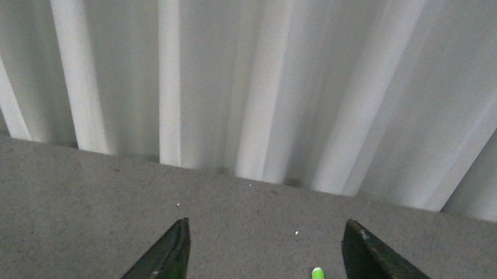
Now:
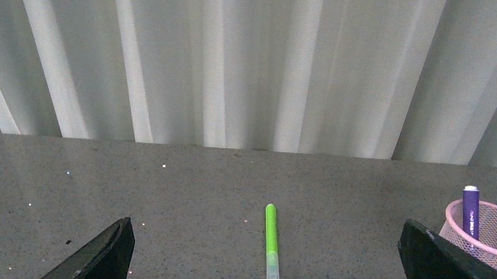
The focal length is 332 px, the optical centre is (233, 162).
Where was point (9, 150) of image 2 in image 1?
[19, 162]
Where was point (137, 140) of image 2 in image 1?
[162, 162]
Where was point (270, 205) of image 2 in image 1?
[317, 269]
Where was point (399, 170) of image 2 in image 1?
[452, 227]
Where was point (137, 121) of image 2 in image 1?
[166, 143]
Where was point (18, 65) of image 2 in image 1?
[36, 67]
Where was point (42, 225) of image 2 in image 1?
[56, 274]
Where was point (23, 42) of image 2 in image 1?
[45, 43]
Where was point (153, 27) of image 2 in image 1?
[199, 45]
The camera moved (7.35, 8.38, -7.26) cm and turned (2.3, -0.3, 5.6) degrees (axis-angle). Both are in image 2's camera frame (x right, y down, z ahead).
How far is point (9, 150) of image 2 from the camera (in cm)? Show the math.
Match in image 1: (19, 162)
Lens distortion: small
Without the rotation = (19, 162) rotated by (-2.3, 0.3, -5.6) degrees = (23, 196)
Disparity in y = 196 - 150 = 46 px
Pixels from centre = 196 - 162 = 34 px
Depth = (focal length · move down - pixels from centre · move ahead) / disparity = (332 · 8.38 - 34 · (-7.26)) / 46 = (2782.16 - (-246.84)) / 46 = 3029 / 46 = 65.8 cm
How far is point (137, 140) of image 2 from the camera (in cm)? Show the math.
Match in image 1: (162, 162)
Lens distortion: small
Without the rotation = (162, 162) rotated by (-2.3, 0.3, -5.6) degrees = (165, 182)
Disparity in y = 182 - 140 = 42 px
Pixels from centre = 182 - 162 = 20 px
Depth = (focal length · move down - pixels from centre · move ahead) / disparity = (332 · 8.38 - 20 · (-7.26)) / 42 = (2782.16 - (-145.2)) / 42 = 2927.36 / 42 = 69.7 cm
